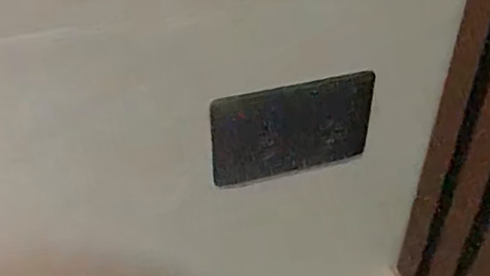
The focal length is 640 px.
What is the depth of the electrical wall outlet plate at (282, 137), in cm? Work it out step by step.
Edges: (211, 144), (371, 115)
Real size ≈ 11.1 cm
Apparent size = √((371 − 211)² + (144 − 115)²) = 163 px
Distance from the camera = focal length × real size / apparent size = 640 × 11.1 / 163 = 43.6 cm
